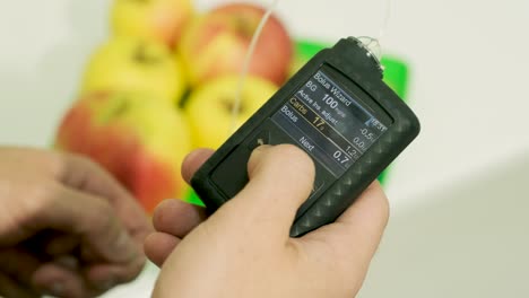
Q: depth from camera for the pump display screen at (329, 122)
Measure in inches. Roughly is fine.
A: Its depth is about 15 inches.
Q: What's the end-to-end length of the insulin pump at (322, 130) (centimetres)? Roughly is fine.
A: Looks like 8 centimetres.
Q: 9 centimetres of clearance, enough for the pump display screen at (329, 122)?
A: Yes.
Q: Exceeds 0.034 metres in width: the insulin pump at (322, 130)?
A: Yes.
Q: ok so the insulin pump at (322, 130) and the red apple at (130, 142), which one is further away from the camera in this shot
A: That would be the red apple.
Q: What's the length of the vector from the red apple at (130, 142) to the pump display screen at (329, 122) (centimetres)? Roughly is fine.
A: Roughly 18 centimetres in a straight line.
